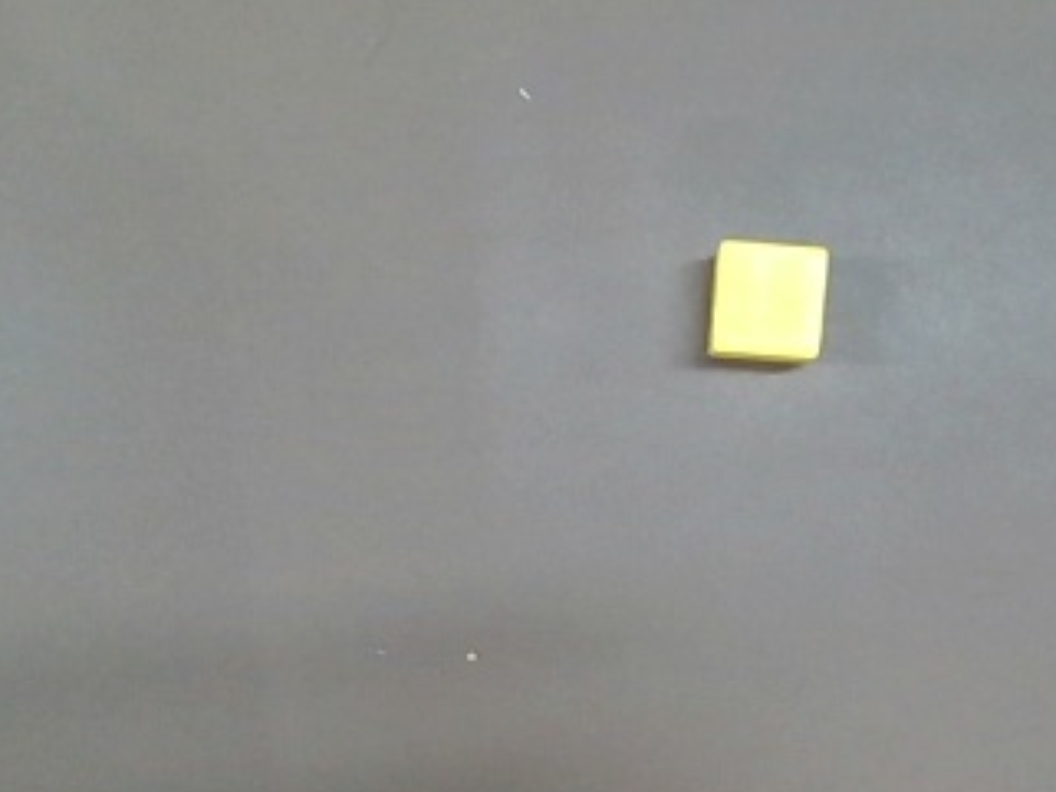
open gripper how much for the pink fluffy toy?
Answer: No pink fluffy toy in this image
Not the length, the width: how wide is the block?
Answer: Approximately 5.5 cm
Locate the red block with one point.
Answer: Red block not visible
